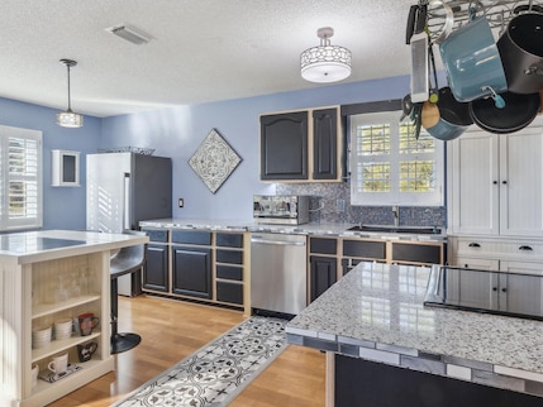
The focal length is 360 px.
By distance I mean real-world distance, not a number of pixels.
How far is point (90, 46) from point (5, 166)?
2.47 metres

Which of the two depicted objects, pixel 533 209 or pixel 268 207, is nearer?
pixel 533 209

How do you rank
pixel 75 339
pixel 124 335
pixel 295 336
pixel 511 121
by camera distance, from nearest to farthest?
pixel 295 336 < pixel 511 121 < pixel 75 339 < pixel 124 335

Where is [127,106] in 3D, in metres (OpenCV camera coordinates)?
(-1.93, -1.30, 4.90)

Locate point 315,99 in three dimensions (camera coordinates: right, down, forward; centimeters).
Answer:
(50, -118, 407)

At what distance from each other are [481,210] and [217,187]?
3022 millimetres

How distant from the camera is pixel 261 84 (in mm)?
3904

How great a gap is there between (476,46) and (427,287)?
0.82m

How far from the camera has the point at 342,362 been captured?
3.53 ft

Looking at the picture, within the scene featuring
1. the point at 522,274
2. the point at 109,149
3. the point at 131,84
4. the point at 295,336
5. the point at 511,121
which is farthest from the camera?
the point at 109,149

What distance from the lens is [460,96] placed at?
1052mm

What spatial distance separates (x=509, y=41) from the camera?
98 cm

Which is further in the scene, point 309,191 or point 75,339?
point 309,191

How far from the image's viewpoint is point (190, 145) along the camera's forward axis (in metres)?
4.92

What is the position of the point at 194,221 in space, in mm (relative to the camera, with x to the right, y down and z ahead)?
(-921, 214, 4396)

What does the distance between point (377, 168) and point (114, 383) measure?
111 inches

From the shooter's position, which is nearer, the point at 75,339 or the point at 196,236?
the point at 75,339

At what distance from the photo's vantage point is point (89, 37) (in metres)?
2.72

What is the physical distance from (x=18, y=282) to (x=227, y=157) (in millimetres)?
2891

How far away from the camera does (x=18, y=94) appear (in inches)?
168

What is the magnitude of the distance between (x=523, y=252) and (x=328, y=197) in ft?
6.16

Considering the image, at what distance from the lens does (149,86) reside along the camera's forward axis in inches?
158

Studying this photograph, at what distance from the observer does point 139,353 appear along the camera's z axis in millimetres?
2885
